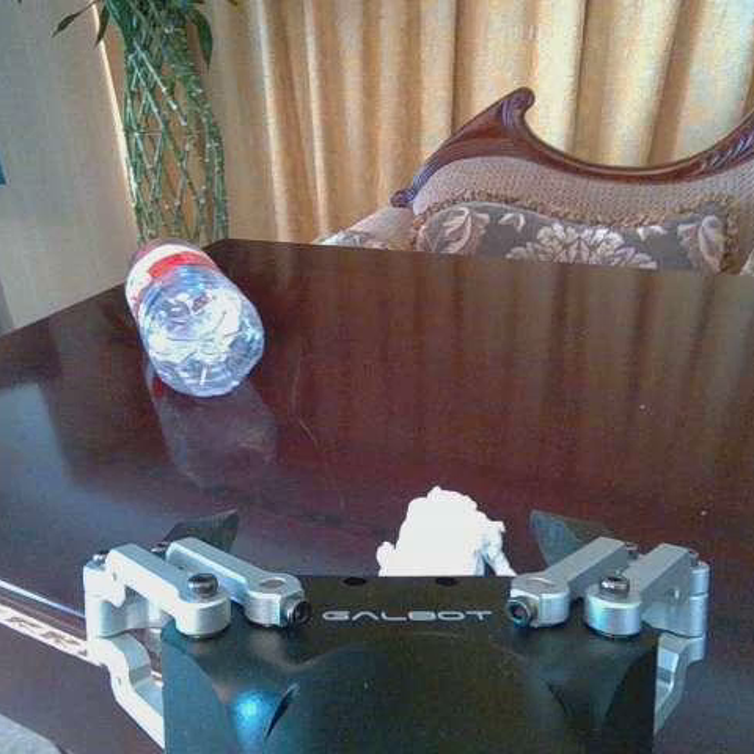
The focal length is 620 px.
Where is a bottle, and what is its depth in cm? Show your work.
Location: (200, 329)
Edge pixels: (148, 352), (228, 281)
Span in pixels = sqrt((228 - 148)^2 + (352 - 281)^2) = 107 px
True span: about 6.0 cm
Distance from the camera = focal length * true span / span in pixels = 620 * 6.0 / 107 = 34.8 cm
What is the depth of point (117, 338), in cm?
44.9
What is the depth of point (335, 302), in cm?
48.4
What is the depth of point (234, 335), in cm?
34.2
